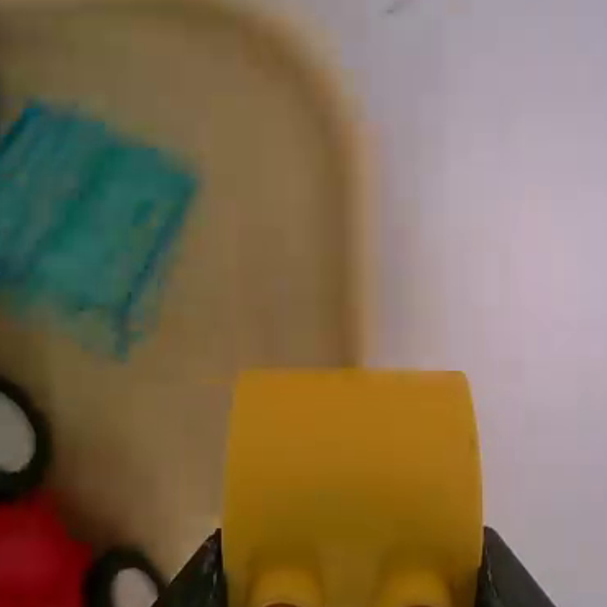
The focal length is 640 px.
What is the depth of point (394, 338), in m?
0.143
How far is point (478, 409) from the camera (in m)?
0.147
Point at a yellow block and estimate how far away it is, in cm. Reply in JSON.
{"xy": [355, 488], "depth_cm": 8.1}
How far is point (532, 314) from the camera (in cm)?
14.0
